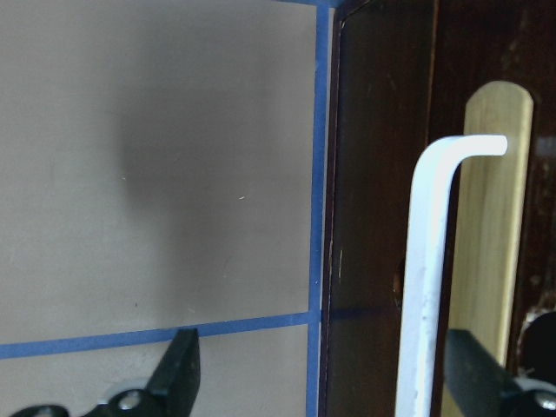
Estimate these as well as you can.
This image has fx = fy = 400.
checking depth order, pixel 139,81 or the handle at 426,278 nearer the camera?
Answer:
The handle at 426,278
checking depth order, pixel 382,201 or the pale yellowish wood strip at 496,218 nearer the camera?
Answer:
The pale yellowish wood strip at 496,218
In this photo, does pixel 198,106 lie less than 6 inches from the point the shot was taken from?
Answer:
Nope
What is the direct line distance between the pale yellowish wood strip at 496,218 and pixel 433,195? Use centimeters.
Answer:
2.8 centimeters
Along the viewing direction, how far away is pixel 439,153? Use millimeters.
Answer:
147 millimeters
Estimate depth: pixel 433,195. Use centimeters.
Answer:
14.7 centimeters
